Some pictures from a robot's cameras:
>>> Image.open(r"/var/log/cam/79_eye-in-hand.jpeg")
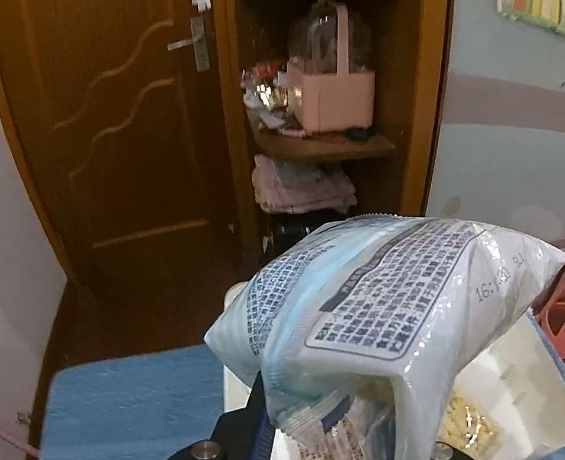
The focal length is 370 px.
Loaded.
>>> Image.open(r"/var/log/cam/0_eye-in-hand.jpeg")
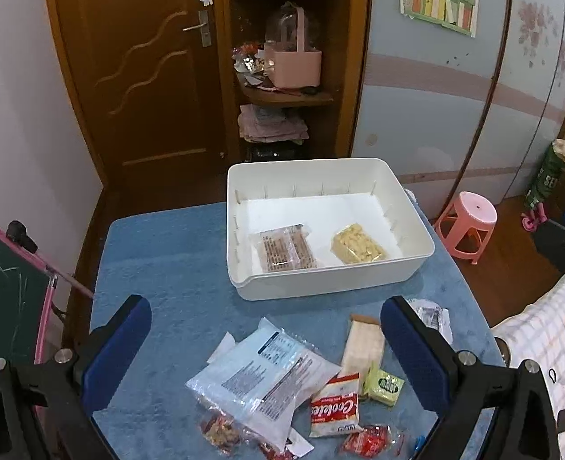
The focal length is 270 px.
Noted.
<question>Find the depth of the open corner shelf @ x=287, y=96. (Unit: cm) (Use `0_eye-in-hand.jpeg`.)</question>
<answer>~87.1 centimetres</answer>
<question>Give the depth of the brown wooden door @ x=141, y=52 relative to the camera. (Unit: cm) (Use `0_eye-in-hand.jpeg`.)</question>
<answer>~100.4 centimetres</answer>
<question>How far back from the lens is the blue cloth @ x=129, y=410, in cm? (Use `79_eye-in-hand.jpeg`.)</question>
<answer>~35.4 centimetres</answer>
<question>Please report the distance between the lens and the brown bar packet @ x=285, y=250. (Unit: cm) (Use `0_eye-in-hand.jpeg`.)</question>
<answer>~42.5 centimetres</answer>
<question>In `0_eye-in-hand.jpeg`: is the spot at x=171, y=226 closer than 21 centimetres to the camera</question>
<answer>Nope</answer>
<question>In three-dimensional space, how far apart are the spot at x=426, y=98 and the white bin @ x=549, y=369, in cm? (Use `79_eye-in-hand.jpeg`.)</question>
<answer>~55.6 centimetres</answer>
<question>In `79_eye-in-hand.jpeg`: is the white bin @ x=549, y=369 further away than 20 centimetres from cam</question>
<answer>Yep</answer>
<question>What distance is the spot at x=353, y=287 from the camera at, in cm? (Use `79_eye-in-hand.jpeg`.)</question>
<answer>~9.2 centimetres</answer>
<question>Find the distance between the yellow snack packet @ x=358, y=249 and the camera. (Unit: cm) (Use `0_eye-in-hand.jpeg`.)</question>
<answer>~44.0 centimetres</answer>
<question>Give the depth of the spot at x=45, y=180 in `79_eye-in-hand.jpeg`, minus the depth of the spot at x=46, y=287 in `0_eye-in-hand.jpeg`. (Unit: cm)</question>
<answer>72.9 centimetres</answer>
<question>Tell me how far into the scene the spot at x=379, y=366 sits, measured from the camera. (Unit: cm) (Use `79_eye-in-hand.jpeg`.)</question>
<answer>~6.8 centimetres</answer>
